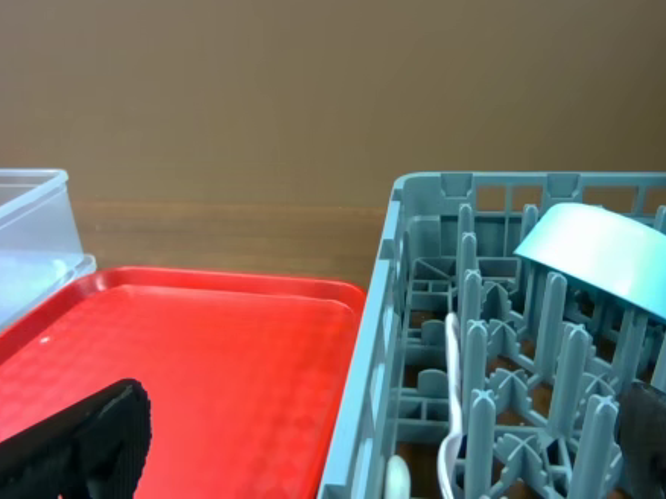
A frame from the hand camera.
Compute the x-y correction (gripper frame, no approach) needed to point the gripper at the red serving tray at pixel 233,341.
To line the gripper up with the red serving tray at pixel 233,341 in its own frame, it should move 12.7 centimetres left and 18.9 centimetres down.
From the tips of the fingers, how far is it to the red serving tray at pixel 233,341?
About 34.6 centimetres from the red serving tray at pixel 233,341.
